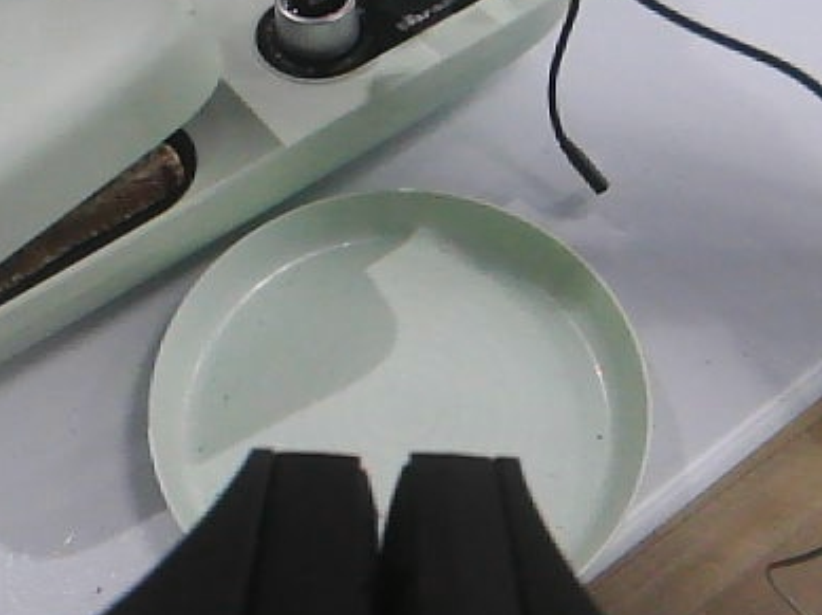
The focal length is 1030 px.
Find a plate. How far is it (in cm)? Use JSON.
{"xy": [377, 328], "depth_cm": 41.2}
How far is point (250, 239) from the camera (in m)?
0.413
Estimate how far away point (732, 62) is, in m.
0.493
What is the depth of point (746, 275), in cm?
43.2
